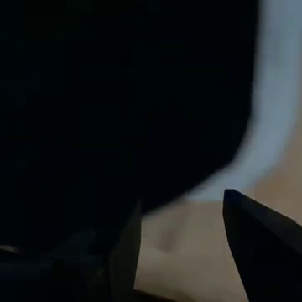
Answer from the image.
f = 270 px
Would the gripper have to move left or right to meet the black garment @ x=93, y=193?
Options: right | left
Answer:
left
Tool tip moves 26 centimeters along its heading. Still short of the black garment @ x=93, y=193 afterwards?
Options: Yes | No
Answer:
No
